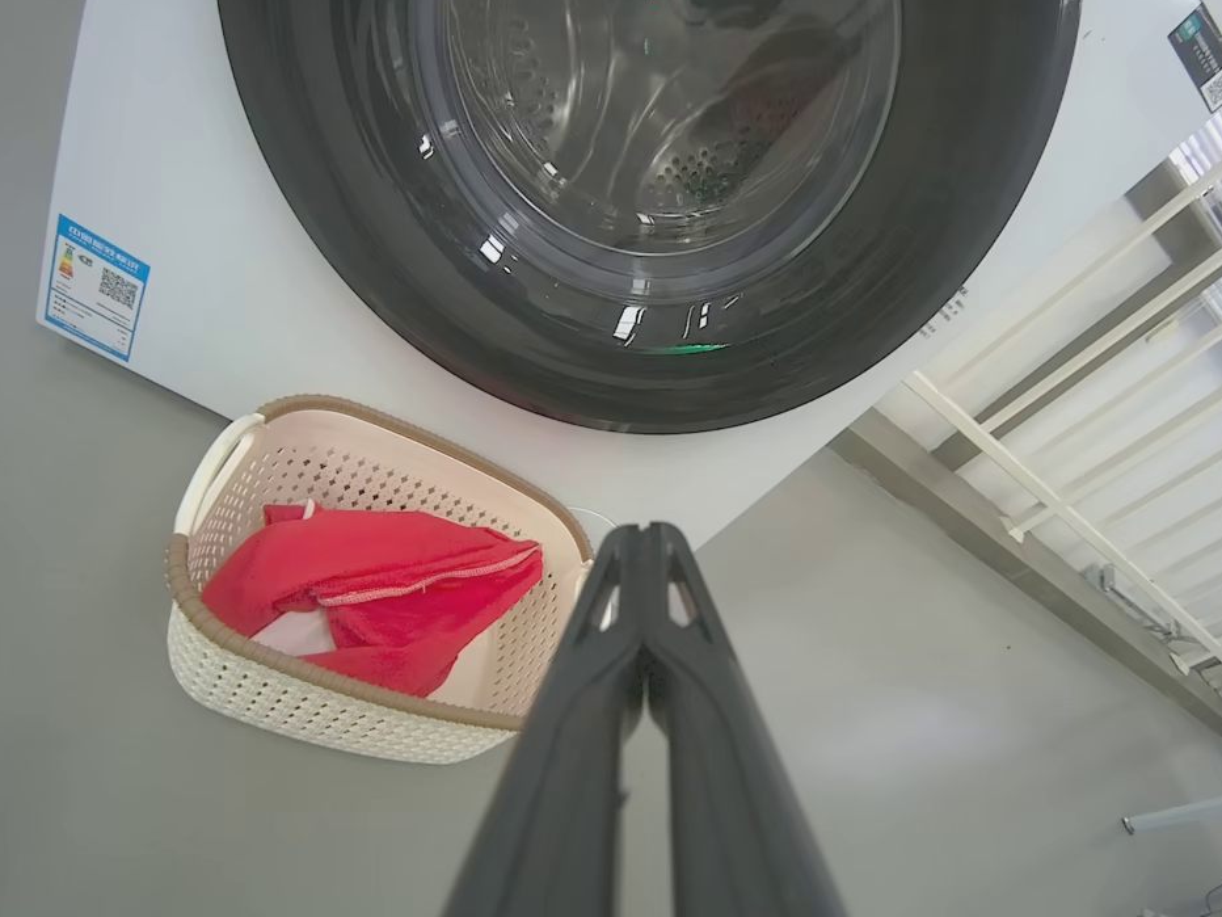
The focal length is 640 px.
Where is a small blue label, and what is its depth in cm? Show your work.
Pixel: (96, 278)
Edge pixels: (48, 278), (142, 299)
Size in the image = √((142 − 48)² + (299 − 278)²) = 96 px
Actual size ≈ 7.8 cm
Depth = focal length × actual size / size in the image = 640 × 7.8 / 96 = 52.0 cm
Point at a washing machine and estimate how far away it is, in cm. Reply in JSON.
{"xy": [591, 213], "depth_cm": 49.1}
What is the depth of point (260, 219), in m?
0.458
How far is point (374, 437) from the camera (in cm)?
54.4
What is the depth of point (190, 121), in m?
0.413
